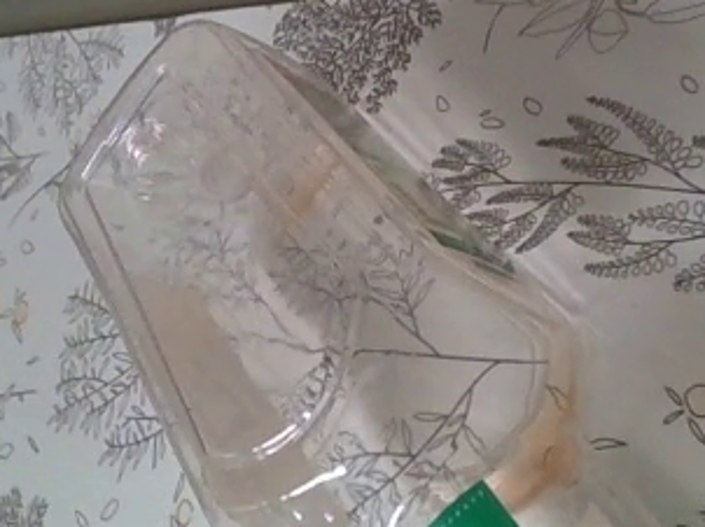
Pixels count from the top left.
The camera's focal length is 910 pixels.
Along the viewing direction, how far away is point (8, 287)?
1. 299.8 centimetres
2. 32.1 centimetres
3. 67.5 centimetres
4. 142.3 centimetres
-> 2. 32.1 centimetres
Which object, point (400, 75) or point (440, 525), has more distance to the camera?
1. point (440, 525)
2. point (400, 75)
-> 2. point (400, 75)
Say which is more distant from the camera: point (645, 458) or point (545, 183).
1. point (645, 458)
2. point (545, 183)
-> 2. point (545, 183)
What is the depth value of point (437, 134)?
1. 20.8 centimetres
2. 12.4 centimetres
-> 1. 20.8 centimetres
